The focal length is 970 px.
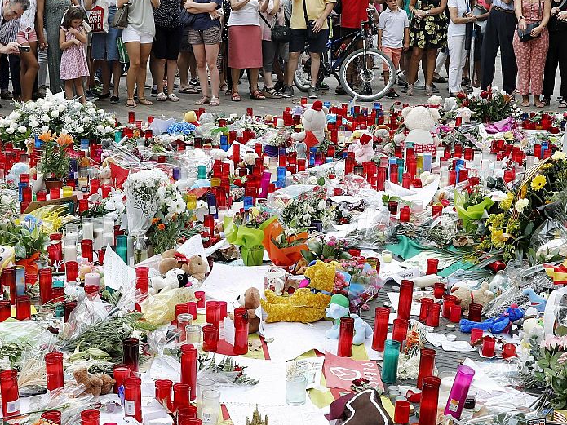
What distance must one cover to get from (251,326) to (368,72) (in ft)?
23.4

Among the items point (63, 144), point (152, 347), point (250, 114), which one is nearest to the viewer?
point (152, 347)

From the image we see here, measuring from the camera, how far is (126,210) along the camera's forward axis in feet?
17.8

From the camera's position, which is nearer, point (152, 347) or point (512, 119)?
point (152, 347)

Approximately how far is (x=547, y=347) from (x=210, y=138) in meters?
4.83

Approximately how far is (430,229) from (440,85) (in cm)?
706

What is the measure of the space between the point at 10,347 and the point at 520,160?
3.98 m

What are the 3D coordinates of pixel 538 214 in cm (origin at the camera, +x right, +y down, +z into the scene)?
(133, 1, 499)

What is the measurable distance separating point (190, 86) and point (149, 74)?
52.2 inches

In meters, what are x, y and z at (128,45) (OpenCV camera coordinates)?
(-1.64, -1.78, 10.34)

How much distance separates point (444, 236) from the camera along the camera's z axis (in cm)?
539

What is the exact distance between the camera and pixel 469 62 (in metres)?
11.8

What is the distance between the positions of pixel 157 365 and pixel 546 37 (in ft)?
24.7

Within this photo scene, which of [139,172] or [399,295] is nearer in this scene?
[399,295]

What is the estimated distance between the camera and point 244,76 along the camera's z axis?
13302 millimetres

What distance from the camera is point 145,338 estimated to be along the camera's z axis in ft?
13.6

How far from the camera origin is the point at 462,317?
446 cm

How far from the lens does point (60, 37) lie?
9763 mm

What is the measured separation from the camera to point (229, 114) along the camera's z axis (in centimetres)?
937

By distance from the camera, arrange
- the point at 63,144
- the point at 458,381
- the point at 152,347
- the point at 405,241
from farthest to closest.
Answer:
the point at 63,144 > the point at 405,241 > the point at 152,347 > the point at 458,381

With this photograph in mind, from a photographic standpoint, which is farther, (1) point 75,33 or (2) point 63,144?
(1) point 75,33

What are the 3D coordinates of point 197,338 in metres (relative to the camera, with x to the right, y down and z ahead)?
(-0.36, 0.54, 4.20)

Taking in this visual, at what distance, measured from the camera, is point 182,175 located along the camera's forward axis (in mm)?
6948
